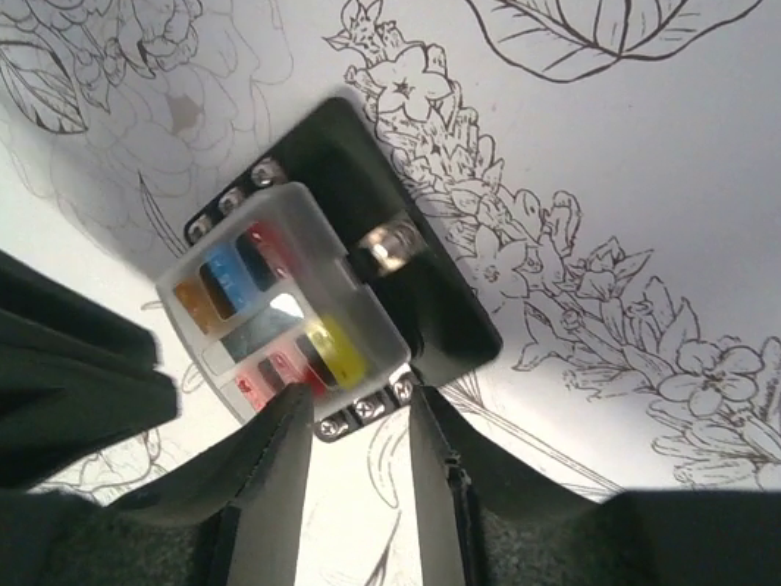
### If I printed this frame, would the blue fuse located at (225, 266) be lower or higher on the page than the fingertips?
higher

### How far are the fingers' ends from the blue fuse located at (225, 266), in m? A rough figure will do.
about 0.05 m

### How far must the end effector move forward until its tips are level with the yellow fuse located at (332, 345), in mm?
about 10 mm

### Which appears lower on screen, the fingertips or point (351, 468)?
point (351, 468)

